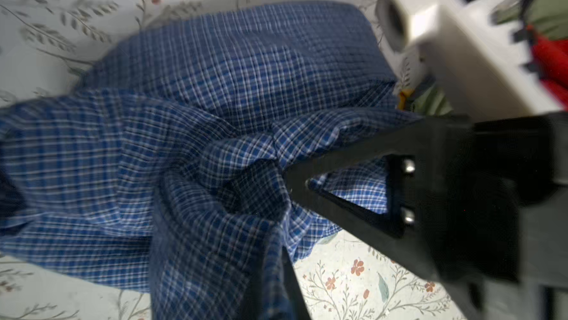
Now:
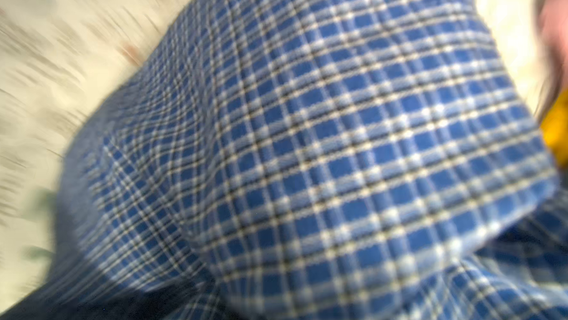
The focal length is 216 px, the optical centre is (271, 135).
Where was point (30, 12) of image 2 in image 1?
out of view
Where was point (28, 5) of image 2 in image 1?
out of view
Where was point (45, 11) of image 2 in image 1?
out of view
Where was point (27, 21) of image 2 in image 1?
out of view
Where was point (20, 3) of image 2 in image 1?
out of view
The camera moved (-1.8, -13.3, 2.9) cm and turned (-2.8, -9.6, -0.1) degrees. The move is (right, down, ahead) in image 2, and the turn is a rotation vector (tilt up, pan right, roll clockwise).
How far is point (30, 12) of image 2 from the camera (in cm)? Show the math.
Same point in image 1: out of view, so can't triangulate
Depth by eye ≈ 19.5 cm
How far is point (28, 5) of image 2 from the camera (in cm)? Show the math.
Same point in image 1: out of view, so can't triangulate
Depth by eye ≈ 19.5 cm
